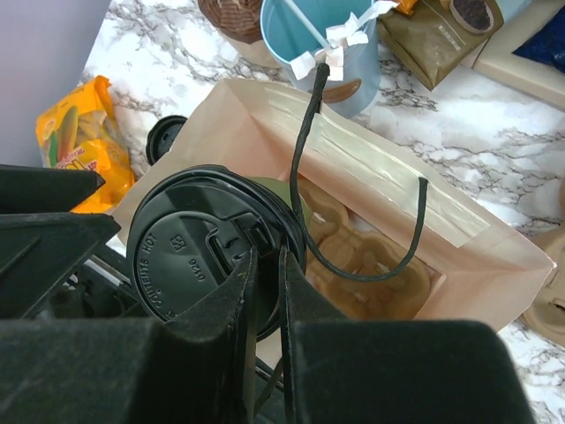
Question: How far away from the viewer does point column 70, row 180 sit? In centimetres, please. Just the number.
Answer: 24.6

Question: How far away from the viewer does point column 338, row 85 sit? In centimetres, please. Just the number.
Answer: 34.8

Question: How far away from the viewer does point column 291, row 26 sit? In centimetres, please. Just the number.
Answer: 35.1

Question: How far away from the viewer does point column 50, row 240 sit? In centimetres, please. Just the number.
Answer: 16.9

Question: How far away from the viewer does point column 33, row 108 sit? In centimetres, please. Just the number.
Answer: 57.1

